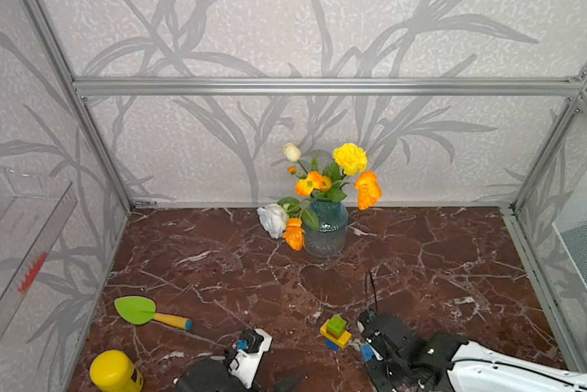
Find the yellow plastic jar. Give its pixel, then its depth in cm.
(113, 372), 79.9 cm
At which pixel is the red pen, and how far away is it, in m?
(30, 275), 0.682 m
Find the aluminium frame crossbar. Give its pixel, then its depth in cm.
(78, 88), 95.0 cm
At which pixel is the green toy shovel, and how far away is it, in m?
(135, 310), 1.004 m
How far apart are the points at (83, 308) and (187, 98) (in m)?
0.593
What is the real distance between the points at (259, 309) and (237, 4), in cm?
67.7
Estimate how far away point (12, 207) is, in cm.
79.7
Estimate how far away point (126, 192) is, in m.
1.222
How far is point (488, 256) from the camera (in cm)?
112.1
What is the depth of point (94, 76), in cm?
95.2
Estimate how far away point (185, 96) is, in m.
1.002
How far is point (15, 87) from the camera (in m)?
0.808
